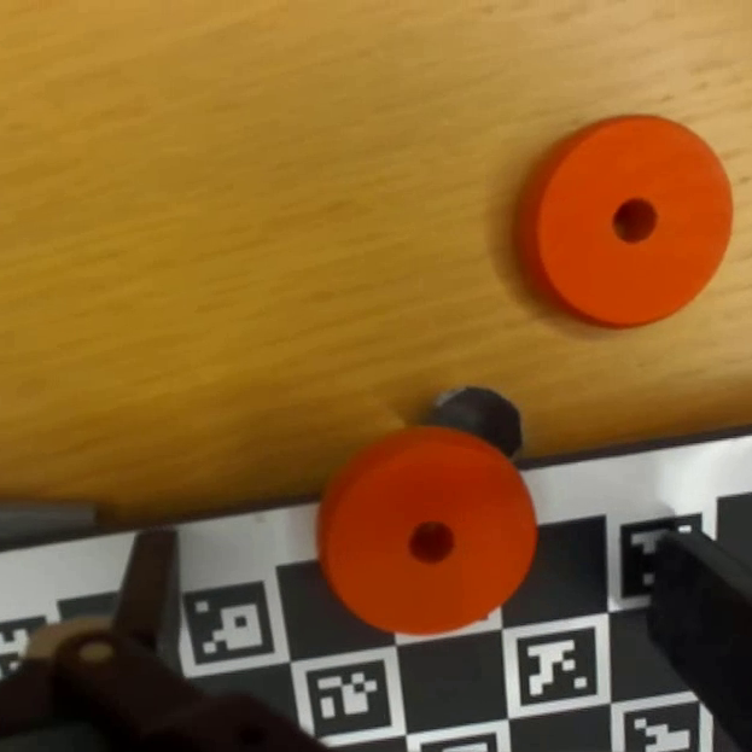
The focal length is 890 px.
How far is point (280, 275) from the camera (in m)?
0.168
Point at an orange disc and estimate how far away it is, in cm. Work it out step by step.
Location: (628, 197)
Edge pixels: (562, 301), (694, 135)
Span in pixels = √((694 - 562)² + (301 - 135)²) = 212 px
Real span ≈ 3.6 cm
Depth = focal length · real span / span in pixels = 890 · 3.6 / 212 = 15.1 cm
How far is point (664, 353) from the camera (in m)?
0.175
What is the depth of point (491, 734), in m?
0.173
